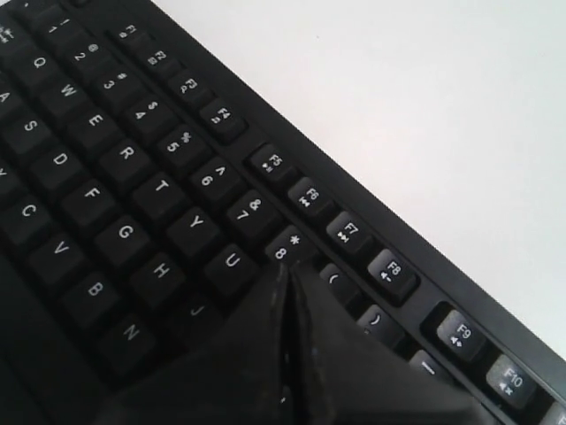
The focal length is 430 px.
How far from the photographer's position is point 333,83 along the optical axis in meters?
0.210

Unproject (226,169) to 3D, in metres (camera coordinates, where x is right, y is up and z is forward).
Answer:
(-0.020, 0.009, 0.159)

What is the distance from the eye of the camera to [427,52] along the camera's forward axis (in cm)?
22.3

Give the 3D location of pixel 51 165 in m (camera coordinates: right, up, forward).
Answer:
(-0.082, 0.010, 0.156)

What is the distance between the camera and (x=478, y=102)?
0.213 meters

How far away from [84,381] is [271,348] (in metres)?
0.084

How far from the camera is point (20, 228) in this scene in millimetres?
146

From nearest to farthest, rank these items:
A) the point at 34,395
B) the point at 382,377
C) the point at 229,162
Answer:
the point at 382,377
the point at 34,395
the point at 229,162

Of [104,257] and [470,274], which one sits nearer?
[104,257]

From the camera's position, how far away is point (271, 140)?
0.167 m

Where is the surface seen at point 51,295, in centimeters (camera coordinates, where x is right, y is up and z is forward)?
(-7.3, -3.2, 13.9)

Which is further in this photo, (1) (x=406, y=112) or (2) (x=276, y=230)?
(1) (x=406, y=112)

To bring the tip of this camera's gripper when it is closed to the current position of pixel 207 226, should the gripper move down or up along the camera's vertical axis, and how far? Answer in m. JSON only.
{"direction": "up", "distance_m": 0.023}

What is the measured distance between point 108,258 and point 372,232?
9.0 cm

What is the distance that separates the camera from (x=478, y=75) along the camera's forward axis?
0.220 metres

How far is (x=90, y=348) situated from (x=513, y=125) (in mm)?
200

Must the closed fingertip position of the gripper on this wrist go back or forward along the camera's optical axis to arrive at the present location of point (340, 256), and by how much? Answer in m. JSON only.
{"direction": "forward", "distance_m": 0.029}

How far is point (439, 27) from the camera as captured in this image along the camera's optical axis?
0.760 ft

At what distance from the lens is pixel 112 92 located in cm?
16.9

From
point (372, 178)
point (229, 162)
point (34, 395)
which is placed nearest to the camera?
point (34, 395)

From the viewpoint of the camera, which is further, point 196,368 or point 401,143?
point 401,143

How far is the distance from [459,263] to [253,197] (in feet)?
0.290

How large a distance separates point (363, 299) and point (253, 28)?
146mm

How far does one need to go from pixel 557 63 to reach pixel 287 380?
8.59 inches

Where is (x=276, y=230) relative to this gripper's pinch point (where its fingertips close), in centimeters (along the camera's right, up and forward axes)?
(-0.4, 2.1, 3.2)

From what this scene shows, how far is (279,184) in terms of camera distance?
6.18 inches

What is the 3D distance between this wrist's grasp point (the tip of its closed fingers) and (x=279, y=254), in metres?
0.029
